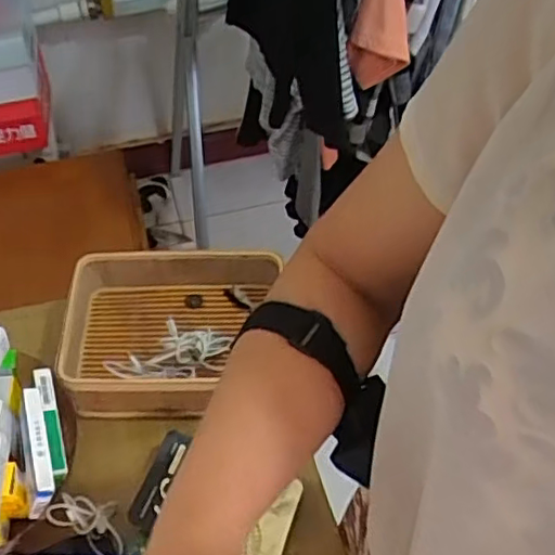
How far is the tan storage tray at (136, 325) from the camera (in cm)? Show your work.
Edges: (73, 271), (281, 270)
True size ≈ 27.3 cm
Size in pixels = √((281 - 73)² + (271 - 270)²) = 208 px
Focal length ≈ 660 px
Depth = focal length · true size / size in pixels = 660 · 27.3 / 208 = 86.6 cm
